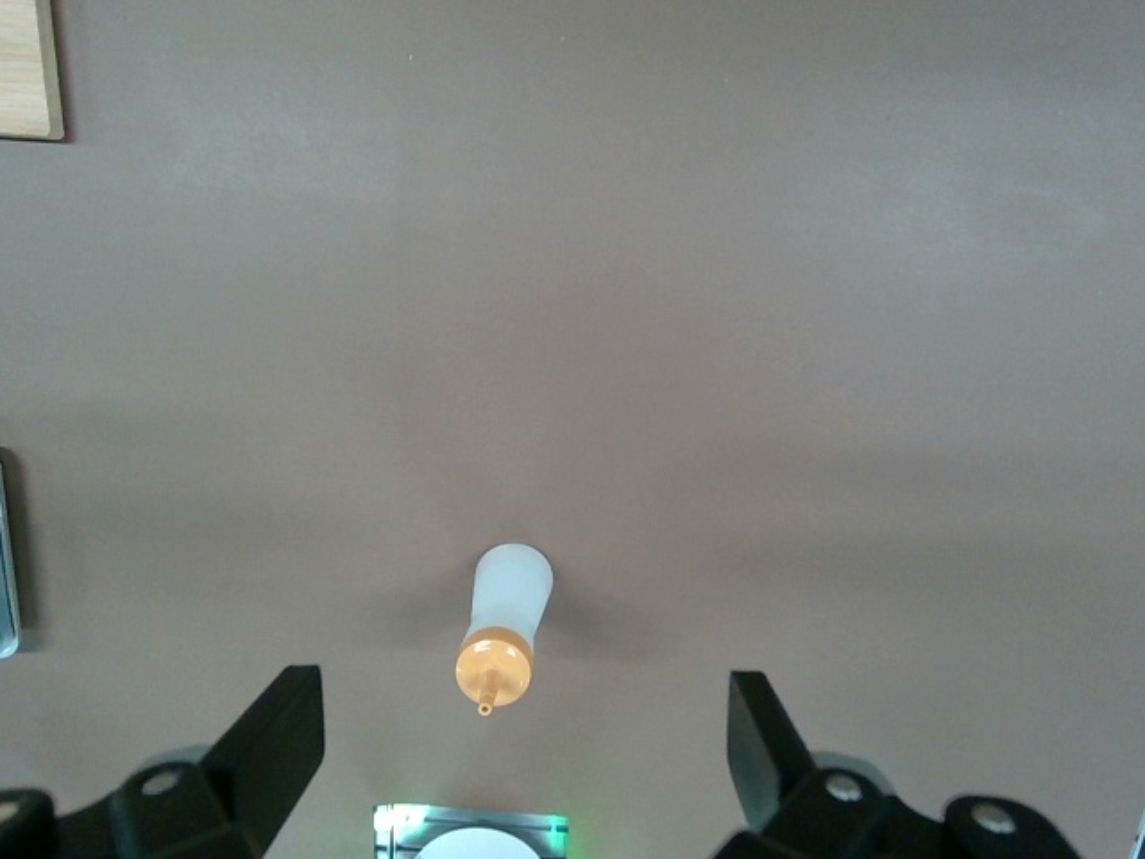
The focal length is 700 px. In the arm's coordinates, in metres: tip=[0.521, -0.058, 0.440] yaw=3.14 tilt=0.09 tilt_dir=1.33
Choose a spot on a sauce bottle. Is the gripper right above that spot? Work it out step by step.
Sauce bottle: at (501, 618)
Spot straight below the gripper: (570, 396)
Gap right in the image ≈ -0.051 m
Gap up in the image ≈ -0.148 m
Image right, in the arm's axes = (cos(yaw), sin(yaw)) = (cos(3.14), sin(3.14)) = (-1.000, 0.002)
Image up, in the arm's axes = (-sin(yaw), cos(yaw)) = (-0.002, -1.000)
Move = gap right * image right + gap up * image up = -0.051 * (-1.000, 0.002) + (-0.148) * (-0.002, -1.000) = (0.051, 0.148) m
Target = tip + move = (0.521, -0.058) + (0.051, 0.148) = (0.572, 0.090) m
Distance to move = sqrt(0.051^2 + 0.148^2) = 0.157 m
Lined up (within 0.02 m)? 0.157 >= 0.02, so no
